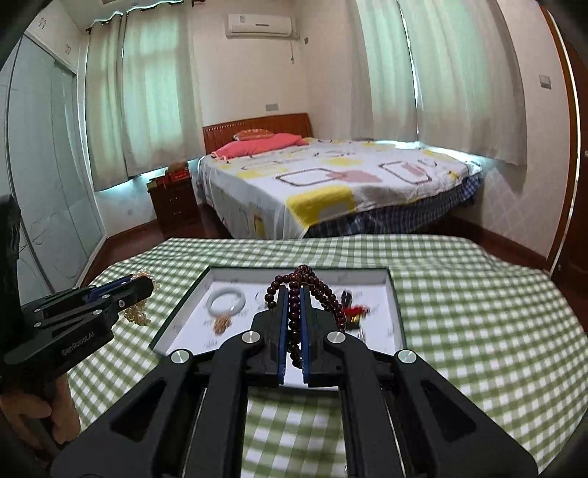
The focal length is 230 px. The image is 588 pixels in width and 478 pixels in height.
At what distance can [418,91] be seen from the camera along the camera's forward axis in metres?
1.270

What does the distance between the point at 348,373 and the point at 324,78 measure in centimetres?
286.9

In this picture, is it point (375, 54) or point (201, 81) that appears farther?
point (201, 81)

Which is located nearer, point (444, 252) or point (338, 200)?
point (444, 252)

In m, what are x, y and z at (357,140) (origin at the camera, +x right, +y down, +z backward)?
(0.628, -0.958, -2.042)

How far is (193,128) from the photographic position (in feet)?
6.669

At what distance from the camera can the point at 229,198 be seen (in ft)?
3.737

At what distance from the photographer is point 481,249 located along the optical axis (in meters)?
0.426

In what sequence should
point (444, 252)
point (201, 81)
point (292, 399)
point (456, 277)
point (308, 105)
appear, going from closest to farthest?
point (292, 399), point (456, 277), point (444, 252), point (201, 81), point (308, 105)

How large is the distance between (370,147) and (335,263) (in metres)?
1.479

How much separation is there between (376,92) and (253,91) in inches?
59.46

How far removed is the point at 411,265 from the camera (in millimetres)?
409

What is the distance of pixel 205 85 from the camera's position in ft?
6.609

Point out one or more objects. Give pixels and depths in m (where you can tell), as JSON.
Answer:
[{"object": "dark red bead strand", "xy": [294, 300]}, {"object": "box", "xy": [390, 294], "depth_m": 0.316}]

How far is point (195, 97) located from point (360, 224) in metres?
2.261

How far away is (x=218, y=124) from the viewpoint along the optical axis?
2257 millimetres

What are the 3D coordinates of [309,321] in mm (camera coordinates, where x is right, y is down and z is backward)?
(7, 36, -91)

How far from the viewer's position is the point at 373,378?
0.056 meters
